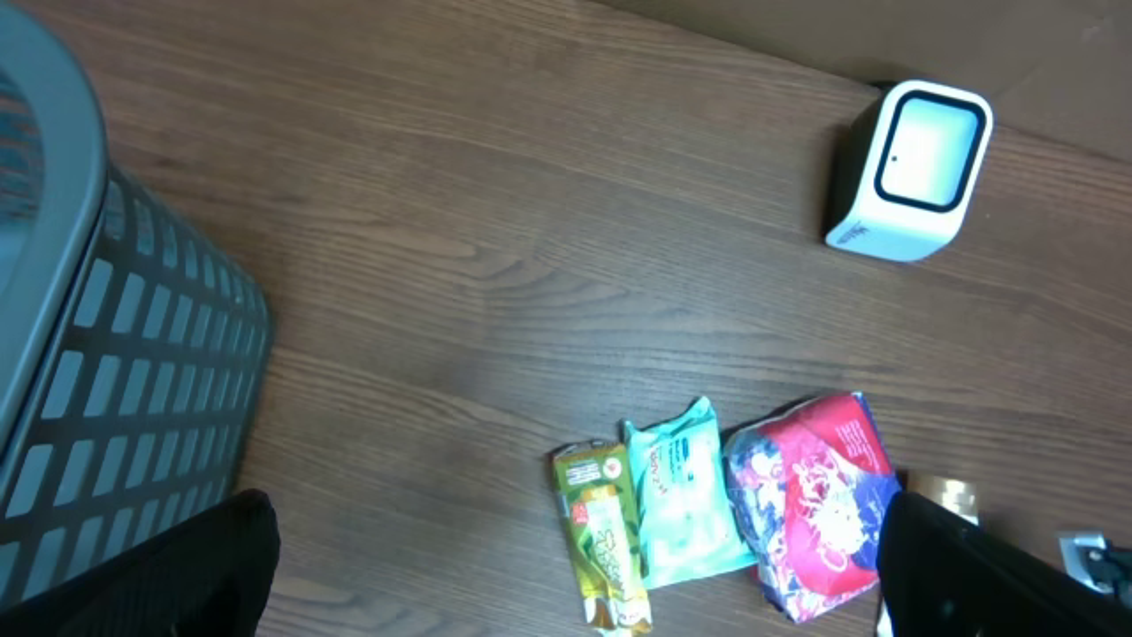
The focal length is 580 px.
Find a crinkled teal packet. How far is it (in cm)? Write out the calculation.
Location: (694, 547)
Edges: (658, 423), (702, 578)
Size in the image = √((702 - 658)² + (578 - 423)²) = 161 px
True size ≈ 12.0 cm
Depth = focal length × true size / size in the image = 580 × 12.0 / 161 = 43.2 cm
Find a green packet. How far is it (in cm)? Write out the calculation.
Location: (591, 462)
Edges: (571, 546), (637, 533)
Size in the image = √((637 - 571)² + (546 - 533)²) = 67 px
True size ≈ 4.9 cm
Depth = focal length × true size / size in the image = 580 × 4.9 / 67 = 42.4 cm
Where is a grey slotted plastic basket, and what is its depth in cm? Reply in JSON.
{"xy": [135, 321], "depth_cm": 25.0}
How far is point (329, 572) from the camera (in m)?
0.43
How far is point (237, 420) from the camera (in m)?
0.40
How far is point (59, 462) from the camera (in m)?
0.22
